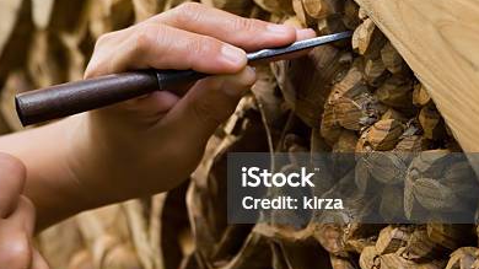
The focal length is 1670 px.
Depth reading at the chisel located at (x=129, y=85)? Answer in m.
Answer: Its depth is about 0.931 m.
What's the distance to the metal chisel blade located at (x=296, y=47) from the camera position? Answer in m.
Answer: Somewhere near 0.931 m.
